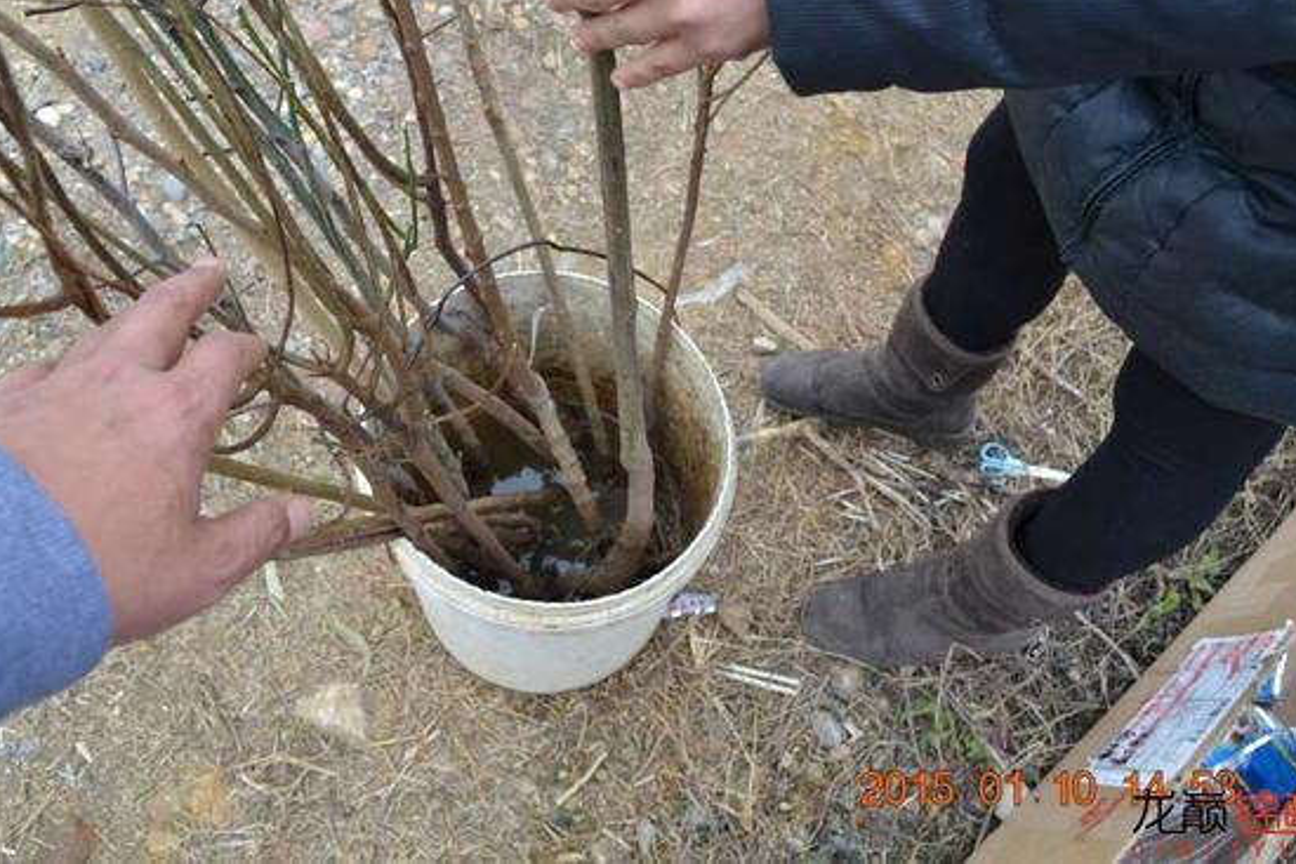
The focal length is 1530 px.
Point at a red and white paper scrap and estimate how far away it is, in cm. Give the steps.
Location: (1188, 707)
Endpoints: (1099, 782), (1292, 625)
Size in pixels = √((1292 - 1099)² + (782 - 625)²) = 249 px
Real size ≈ 20.5 cm
Depth = focal length × real size / size in pixels = 1530 × 20.5 / 249 = 126.0 cm
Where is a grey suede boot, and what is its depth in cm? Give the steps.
Location: (941, 601)
Endpoints: (804, 634), (1101, 594)
Size in pixels = √((1101 - 804)² + (634 - 594)²) = 300 px
Real size ≈ 27.5 cm
Depth = focal length × real size / size in pixels = 1530 × 27.5 / 300 = 140.2 cm
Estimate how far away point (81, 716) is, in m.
1.375
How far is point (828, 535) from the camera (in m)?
1.526
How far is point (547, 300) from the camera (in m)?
1.245
